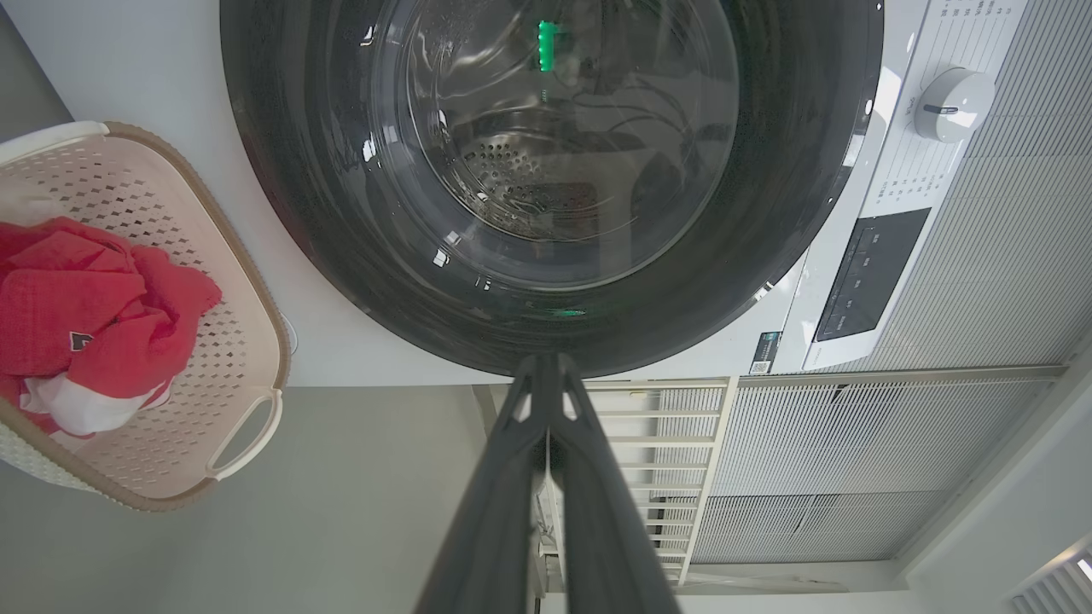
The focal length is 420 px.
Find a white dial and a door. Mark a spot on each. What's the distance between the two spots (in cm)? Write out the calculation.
White dial: at (955, 102), depth ≈ 35.8 cm
Door: at (547, 170), depth ≈ 42.0 cm
Offset across the image ≈ 37.5 cm
Depth offset = 42.0 - 35.8 = 6.2 cm
Total distance = √(offset across the image² + depth offset²) = √(37.5² + 6.2²) = 38.0 cm
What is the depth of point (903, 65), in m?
0.349
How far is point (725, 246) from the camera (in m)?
0.391
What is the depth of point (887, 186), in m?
0.413
